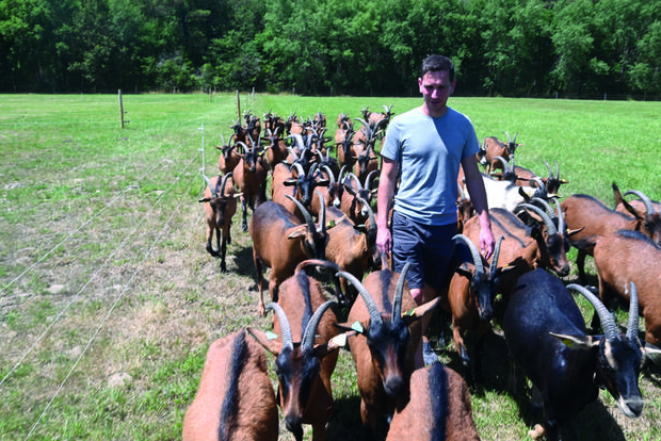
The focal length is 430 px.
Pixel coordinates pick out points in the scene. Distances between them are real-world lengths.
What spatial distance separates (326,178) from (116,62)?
70.8 metres

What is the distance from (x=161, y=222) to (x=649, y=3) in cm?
7974

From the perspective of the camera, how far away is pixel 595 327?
6.00 metres

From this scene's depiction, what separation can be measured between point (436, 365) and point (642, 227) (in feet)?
19.3

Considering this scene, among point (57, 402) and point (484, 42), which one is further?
point (484, 42)

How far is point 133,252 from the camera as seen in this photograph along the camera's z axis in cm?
861

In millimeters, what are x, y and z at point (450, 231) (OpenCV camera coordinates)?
(1178, 112, 4182)

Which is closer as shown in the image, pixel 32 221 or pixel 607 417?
pixel 607 417

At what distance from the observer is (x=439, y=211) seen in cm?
403

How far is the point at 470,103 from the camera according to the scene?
158 feet

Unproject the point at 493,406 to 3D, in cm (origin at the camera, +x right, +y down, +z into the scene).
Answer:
(185, 212, 477)

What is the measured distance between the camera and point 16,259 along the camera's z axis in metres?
7.95

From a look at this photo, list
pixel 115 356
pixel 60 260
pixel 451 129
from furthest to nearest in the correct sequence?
pixel 60 260
pixel 115 356
pixel 451 129

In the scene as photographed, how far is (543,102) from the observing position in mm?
52900

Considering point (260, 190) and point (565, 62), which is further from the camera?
point (565, 62)

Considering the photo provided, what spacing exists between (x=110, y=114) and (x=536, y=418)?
35.6 metres

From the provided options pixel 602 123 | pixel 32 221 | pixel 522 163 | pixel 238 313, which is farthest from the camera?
pixel 602 123

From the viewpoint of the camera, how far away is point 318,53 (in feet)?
219

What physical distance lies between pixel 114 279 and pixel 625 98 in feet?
238

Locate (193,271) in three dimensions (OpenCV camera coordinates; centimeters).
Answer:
(-257, 96, 810)

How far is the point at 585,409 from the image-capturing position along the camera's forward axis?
15.4 ft

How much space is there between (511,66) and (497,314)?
2724 inches

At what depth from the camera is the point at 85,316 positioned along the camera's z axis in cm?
608
